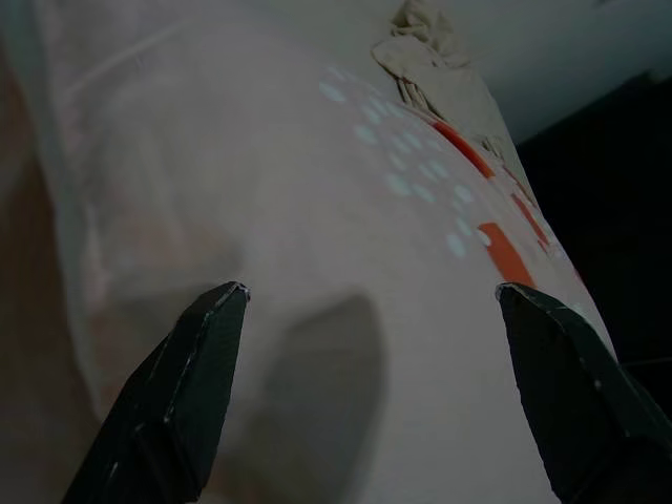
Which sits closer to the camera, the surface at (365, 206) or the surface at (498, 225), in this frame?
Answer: The surface at (365, 206).
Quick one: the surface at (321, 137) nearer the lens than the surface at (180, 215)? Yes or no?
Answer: no
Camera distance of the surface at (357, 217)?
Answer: That's 165 mm.
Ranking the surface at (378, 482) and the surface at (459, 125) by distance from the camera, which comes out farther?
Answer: the surface at (459, 125)
